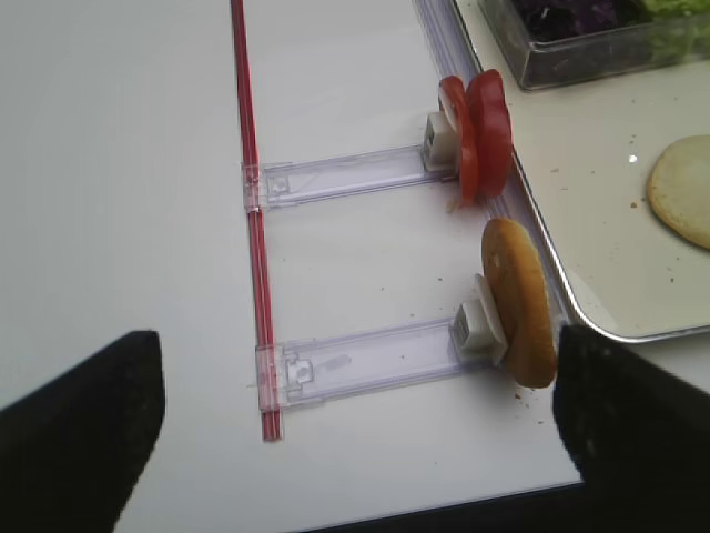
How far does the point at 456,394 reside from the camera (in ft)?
1.041

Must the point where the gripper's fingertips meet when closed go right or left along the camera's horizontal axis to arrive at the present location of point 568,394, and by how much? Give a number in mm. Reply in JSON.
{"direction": "right", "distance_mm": 43}

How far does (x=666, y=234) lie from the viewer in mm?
360

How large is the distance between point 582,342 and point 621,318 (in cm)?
25.7

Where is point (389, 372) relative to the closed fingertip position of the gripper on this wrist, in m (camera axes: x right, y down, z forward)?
(0.019, 0.051, 0.204)

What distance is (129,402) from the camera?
0.343 feet

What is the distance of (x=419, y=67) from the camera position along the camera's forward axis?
447 mm

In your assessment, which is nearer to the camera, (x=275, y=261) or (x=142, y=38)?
(x=275, y=261)

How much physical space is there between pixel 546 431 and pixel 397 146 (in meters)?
0.218

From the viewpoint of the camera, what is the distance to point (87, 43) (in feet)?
1.570

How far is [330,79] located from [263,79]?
5.5 centimetres

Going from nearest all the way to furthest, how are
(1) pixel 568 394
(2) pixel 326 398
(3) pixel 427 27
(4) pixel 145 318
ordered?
(1) pixel 568 394
(2) pixel 326 398
(4) pixel 145 318
(3) pixel 427 27

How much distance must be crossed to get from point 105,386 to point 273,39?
426 millimetres

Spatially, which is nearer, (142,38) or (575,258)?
(575,258)

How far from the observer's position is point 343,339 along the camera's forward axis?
337 mm

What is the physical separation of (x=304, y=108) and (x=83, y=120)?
0.175 metres

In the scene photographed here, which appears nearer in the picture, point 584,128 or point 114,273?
point 114,273

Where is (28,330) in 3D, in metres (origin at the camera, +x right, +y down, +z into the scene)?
(-0.209, 0.057, 0.349)

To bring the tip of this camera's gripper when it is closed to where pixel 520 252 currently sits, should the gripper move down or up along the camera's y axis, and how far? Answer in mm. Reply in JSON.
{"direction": "up", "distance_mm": 22}

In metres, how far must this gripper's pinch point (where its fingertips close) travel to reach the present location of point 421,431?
0.207

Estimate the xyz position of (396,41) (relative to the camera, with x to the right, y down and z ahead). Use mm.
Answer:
(34, -169, 463)

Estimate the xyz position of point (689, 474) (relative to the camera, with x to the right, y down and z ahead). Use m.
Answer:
(0.046, 0.033, 0.076)

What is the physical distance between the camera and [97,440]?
93 mm

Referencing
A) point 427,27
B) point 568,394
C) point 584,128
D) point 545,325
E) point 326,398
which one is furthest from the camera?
point 427,27

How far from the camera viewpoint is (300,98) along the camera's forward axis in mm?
437

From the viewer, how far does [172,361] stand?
1.099 feet

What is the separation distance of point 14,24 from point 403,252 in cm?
41.8
